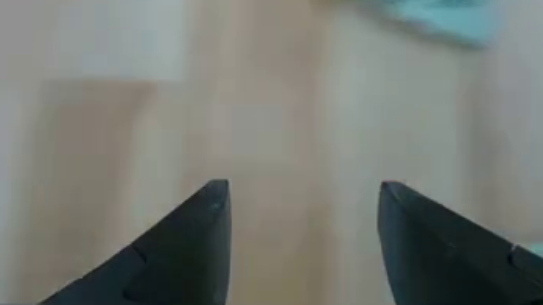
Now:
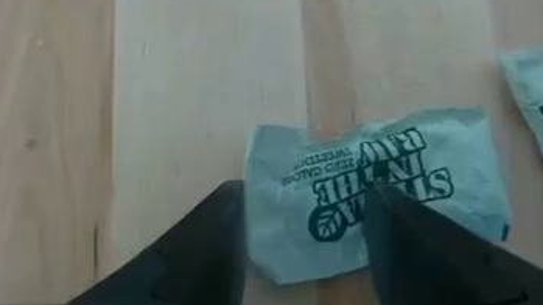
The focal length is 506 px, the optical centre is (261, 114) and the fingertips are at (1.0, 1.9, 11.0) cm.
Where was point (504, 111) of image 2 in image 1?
out of view
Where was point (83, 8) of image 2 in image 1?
[302, 132]
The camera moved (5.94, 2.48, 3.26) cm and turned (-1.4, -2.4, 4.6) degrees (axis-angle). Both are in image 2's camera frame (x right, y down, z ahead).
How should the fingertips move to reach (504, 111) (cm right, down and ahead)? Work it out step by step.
Same point in image 1: out of view, so can't triangulate
Depth ~ 11.5 cm
Right of the camera = (x - centre x) * depth / focal length = (504 - 261) * 11.5 / 506 = 5.5 cm
Down from the camera = (y - centre y) * depth / focal length = (111 - 114) * 11.5 / 506 = -0.1 cm
From the fingertips = (right, down, depth) - fingertips = (5.5, -0.1, 11.5) - (1.0, 1.9, 11.0) = (4.5, -2.0, 0.5) cm
Is that point where the fingertips would close? maybe
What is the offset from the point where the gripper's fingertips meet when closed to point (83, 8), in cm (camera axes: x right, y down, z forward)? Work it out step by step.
Same point in image 1: (302, 132)
Lens distortion: small
Corrected for the turn = (302, 132) rotated by (1.4, 2.4, -4.6) degrees = (324, 115)
Shift in x = 324 - 83 = 241 px
Pixels from centre = 324 - 261 = 63 px
Depth = (focal length * move right - pixels from centre * move ahead) / shift = (506 * 5.94 - 63 * 3.26) / 241 = (3005.64 - 205.38) / 241 = 2800.26 / 241 = 11.6 cm
Right of the camera = (x - centre x) * depth / focal length = (83 - 261) * 11.6 / 506 = -4.1 cm
Down from the camera = (y - centre y) * depth / focal length = (8 - 114) * 11.6 / 506 = -2.4 cm
From the fingertips = (right, down, depth) - fingertips = (-4.1, -2.4, 11.6) - (1.0, 1.9, 11.0) = (-5.1, -4.3, 0.6) cm
Is that point where the fingertips would close? no
